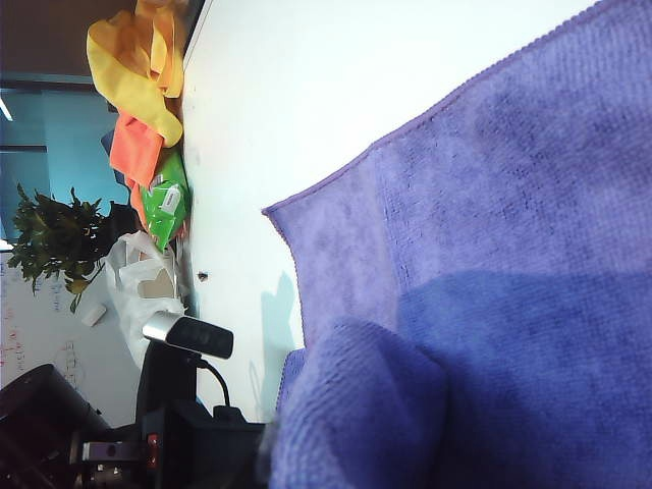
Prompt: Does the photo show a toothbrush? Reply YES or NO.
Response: NO.

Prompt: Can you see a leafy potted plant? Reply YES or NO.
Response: YES.

